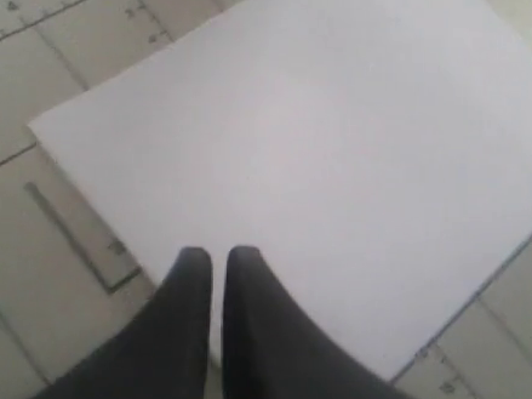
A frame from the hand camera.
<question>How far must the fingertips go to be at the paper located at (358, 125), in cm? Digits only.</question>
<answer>7.9</answer>
